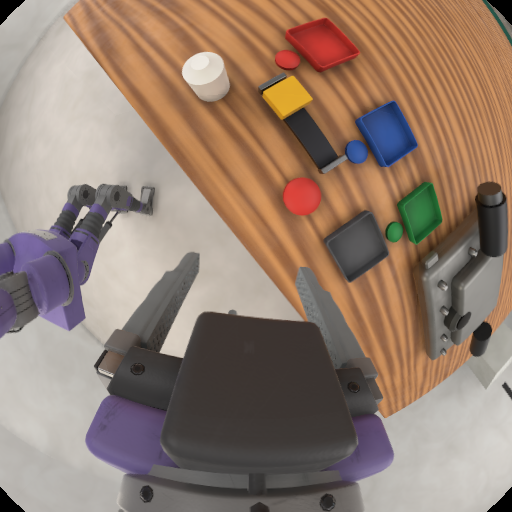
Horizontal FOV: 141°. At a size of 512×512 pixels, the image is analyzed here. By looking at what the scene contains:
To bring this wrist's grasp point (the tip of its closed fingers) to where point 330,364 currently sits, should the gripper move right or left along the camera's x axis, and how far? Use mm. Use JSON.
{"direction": "right", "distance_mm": 21}

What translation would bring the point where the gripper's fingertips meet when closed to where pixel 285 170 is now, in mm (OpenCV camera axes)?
(61, -169, 193)

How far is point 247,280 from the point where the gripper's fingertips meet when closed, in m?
1.151

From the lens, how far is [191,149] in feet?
1.125

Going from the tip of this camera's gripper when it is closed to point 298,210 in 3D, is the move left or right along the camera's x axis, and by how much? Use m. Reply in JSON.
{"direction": "right", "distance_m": 0.084}

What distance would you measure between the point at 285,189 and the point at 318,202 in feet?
0.218

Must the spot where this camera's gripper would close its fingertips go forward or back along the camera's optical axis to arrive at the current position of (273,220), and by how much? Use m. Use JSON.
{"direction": "forward", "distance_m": 0.229}

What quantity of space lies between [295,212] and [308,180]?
0.212 feet

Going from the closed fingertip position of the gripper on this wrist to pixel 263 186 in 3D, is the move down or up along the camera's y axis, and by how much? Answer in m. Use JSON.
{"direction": "up", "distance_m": 0.140}

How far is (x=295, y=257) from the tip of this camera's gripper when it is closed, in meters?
0.274

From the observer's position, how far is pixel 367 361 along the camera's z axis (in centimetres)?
7.4

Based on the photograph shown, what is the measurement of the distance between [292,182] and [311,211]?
65 millimetres

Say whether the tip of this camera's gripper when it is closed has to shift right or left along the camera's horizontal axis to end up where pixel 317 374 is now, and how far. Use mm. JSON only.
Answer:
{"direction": "right", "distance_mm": 18}

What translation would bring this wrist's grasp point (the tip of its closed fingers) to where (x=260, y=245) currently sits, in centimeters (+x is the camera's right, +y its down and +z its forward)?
(1.5, -3.2, 24.9)

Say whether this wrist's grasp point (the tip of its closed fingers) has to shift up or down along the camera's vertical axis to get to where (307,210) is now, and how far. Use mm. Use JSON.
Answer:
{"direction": "up", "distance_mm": 95}

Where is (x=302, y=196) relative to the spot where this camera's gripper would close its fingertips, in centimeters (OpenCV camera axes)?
(9.0, -11.8, 19.0)

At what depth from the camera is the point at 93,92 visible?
783mm

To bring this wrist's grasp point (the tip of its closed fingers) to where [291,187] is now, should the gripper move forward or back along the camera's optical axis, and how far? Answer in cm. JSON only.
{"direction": "forward", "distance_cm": 18.7}

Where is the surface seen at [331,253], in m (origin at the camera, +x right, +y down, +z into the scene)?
(0.153, -0.005, 0.402)

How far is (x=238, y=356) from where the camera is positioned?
37 mm
